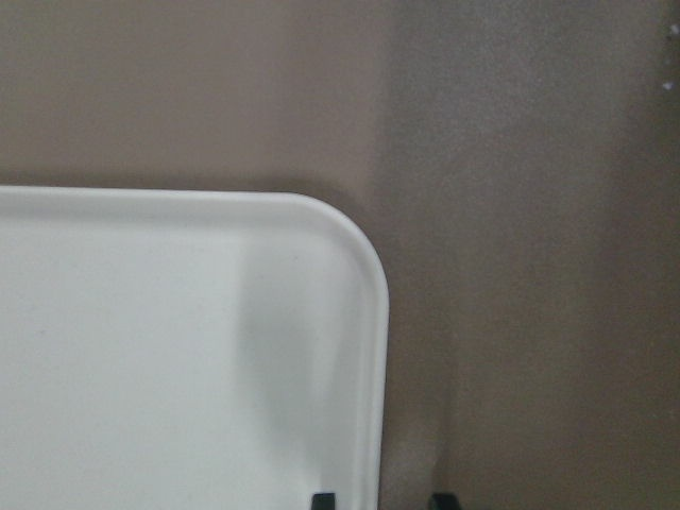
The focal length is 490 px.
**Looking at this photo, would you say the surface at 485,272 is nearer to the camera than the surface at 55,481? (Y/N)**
Y

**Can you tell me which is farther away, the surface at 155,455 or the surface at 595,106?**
the surface at 155,455

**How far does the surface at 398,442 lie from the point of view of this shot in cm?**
15.8 cm

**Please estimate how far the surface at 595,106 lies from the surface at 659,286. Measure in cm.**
5.7 cm

